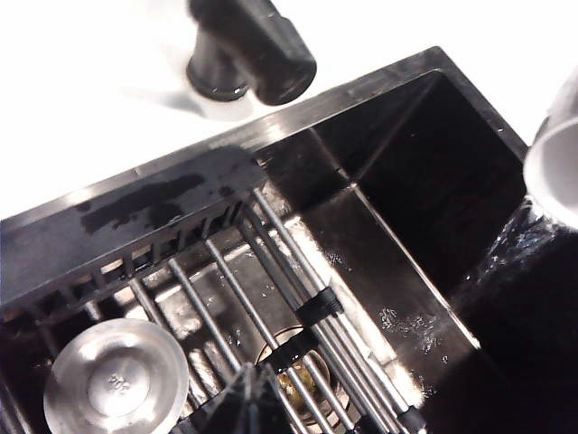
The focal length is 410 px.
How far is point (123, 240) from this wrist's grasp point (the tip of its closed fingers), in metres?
0.18

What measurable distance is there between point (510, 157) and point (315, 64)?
246 mm

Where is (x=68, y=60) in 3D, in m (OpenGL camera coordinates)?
(-0.161, 0.111, -0.290)

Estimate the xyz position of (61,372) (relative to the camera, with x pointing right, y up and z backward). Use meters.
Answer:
(-0.148, -0.097, -0.259)

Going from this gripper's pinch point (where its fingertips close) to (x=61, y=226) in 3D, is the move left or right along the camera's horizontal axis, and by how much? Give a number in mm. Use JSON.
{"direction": "left", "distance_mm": 126}

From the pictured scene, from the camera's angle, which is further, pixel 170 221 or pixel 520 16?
pixel 520 16

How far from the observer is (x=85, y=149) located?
268 millimetres

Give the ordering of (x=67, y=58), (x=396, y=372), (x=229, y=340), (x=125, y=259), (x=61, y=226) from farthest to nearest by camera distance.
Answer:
(x=396, y=372) > (x=229, y=340) > (x=67, y=58) > (x=125, y=259) > (x=61, y=226)

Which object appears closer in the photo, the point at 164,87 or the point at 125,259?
the point at 125,259

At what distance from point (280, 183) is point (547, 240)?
0.27 meters

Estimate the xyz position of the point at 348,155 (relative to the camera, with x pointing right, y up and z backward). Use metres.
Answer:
(0.058, 0.071, -0.466)

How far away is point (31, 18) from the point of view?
0.914ft

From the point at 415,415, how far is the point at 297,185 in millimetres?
251

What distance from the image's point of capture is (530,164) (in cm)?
23.1

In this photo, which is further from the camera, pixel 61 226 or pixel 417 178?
pixel 417 178

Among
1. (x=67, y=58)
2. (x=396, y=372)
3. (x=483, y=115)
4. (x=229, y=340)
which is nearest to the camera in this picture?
(x=67, y=58)

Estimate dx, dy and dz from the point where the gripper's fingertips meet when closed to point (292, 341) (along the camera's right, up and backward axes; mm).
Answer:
(6, -59, -227)

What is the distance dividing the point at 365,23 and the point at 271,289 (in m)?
0.30

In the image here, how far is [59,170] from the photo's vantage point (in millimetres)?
258

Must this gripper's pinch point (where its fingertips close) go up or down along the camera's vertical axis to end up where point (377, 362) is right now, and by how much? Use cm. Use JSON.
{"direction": "down", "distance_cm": 5.8}

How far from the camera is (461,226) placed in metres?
0.47

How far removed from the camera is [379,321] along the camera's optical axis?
1.641 ft

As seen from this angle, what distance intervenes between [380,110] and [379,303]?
23.7 cm

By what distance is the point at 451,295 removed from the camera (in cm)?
52.5

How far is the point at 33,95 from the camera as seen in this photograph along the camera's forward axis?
27.3 centimetres

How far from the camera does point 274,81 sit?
9.28 inches

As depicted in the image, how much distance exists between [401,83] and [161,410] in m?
0.33
